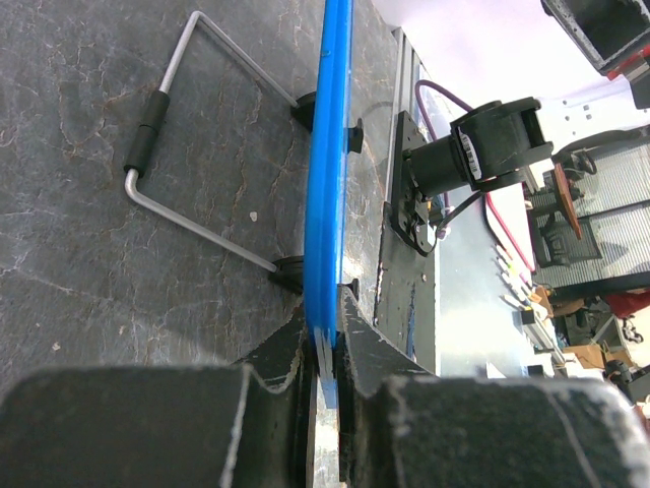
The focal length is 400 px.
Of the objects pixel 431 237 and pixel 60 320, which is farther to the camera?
pixel 431 237

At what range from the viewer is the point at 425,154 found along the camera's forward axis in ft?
1.51

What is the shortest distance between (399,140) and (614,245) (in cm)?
442.4

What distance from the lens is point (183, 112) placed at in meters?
0.24

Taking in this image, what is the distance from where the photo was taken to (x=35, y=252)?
15.8cm

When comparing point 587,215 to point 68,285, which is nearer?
point 68,285

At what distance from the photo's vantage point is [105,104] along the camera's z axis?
0.20 m

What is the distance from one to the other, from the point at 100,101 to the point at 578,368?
3.596 feet

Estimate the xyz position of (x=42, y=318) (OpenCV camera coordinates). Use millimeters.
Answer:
(-114, 29, 155)

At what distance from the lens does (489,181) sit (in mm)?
422

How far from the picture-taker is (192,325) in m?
0.21

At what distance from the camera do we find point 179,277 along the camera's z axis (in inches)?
8.20

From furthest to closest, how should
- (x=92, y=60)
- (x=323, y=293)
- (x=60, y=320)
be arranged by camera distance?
(x=92, y=60)
(x=60, y=320)
(x=323, y=293)

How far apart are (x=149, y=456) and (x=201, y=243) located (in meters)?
0.21

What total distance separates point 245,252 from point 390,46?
476mm

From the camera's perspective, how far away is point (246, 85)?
0.961ft

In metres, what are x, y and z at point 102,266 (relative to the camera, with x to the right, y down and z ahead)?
(-0.103, 0.010, 0.178)

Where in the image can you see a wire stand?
[163, 102]

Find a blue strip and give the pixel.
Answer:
(330, 153)
